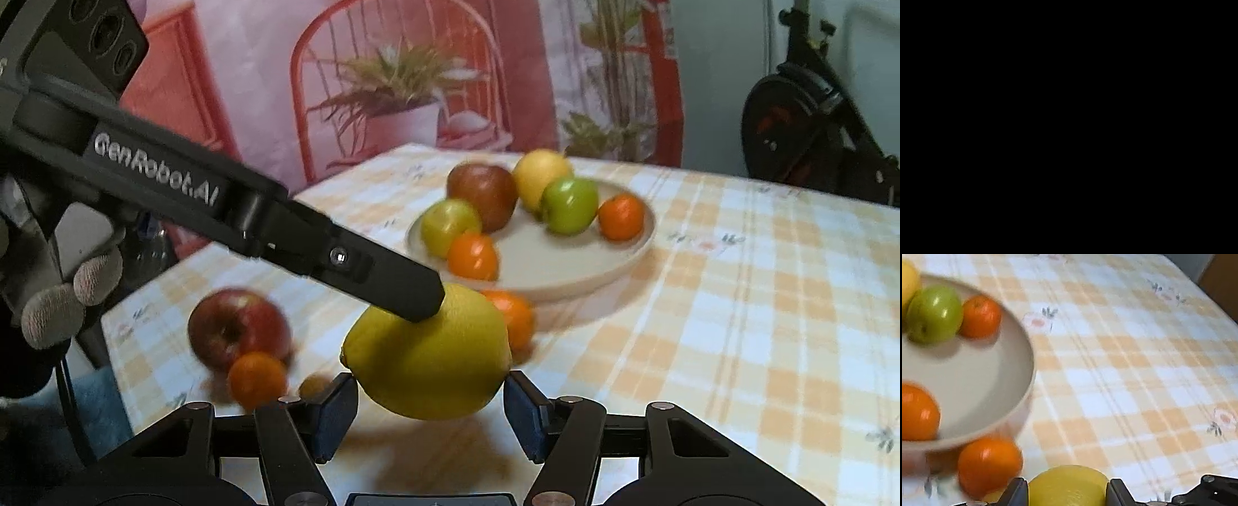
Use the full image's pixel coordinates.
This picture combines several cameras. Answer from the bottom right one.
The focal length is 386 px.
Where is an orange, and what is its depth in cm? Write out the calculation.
Pixel: (989, 467)
Endpoints: (957, 478), (1021, 453)
Size in pixels = √((1021 − 957)² + (478 − 453)²) = 69 px
Actual size ≈ 4.3 cm
Depth = focal length × actual size / size in pixels = 386 × 4.3 / 69 = 24.1 cm
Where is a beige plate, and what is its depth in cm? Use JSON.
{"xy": [991, 368], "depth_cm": 31.3}
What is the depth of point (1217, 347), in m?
0.484
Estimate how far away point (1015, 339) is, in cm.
32.8
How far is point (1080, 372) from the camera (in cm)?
35.5
